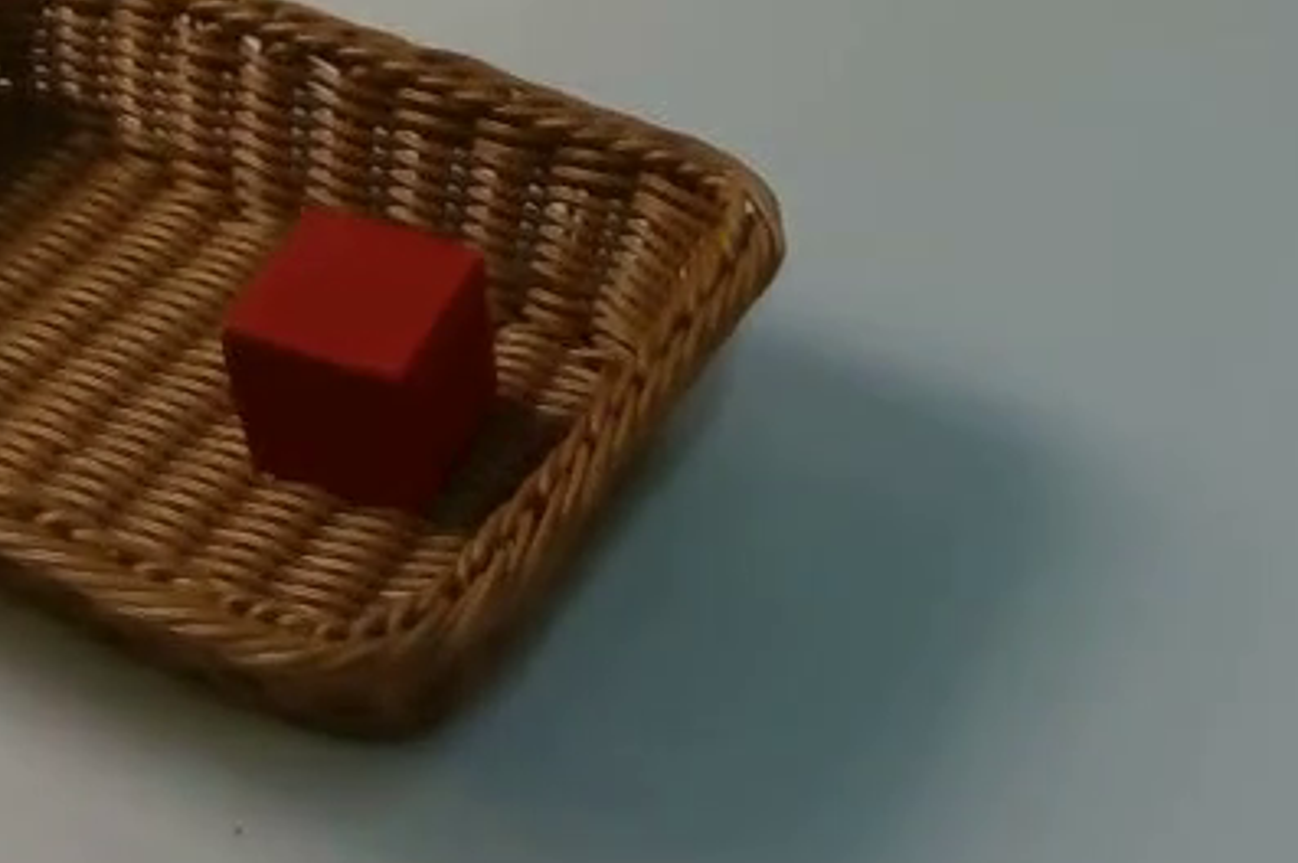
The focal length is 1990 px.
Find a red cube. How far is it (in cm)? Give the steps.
Position in the image: (361, 354)
Edge pixels: (327, 487), (392, 227)
Apparent size = √((392 - 327)² + (487 - 227)²) = 268 px
Real size ≈ 6.9 cm
Distance from the camera = focal length · real size / apparent size = 1990 · 6.9 / 268 = 51.2 cm
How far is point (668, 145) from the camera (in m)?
0.524
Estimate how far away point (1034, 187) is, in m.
0.630
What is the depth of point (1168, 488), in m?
0.549
